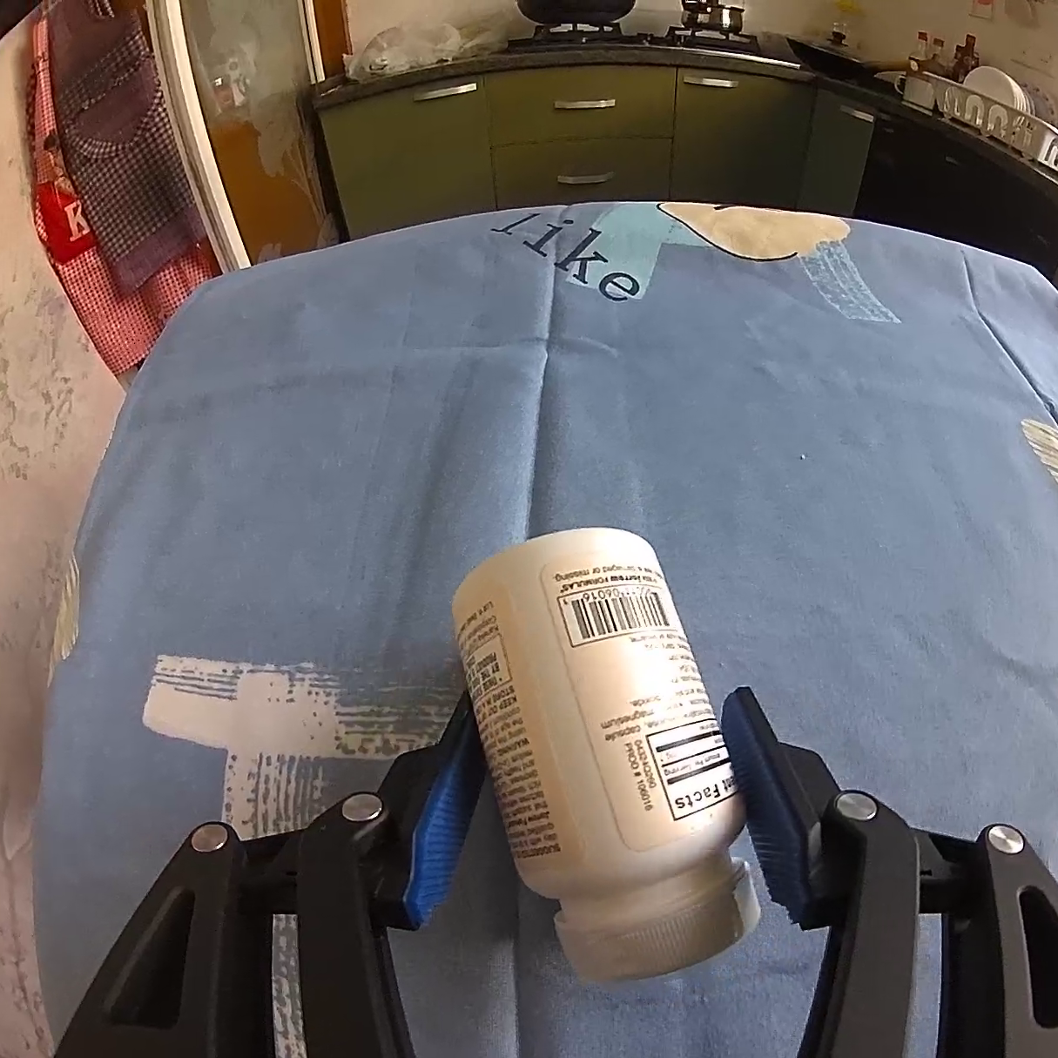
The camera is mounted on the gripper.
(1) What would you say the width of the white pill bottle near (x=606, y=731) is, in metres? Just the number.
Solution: 0.043
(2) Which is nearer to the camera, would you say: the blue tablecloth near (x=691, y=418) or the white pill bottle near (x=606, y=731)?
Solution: white pill bottle
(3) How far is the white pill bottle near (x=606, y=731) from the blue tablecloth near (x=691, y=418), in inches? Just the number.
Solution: 5.3
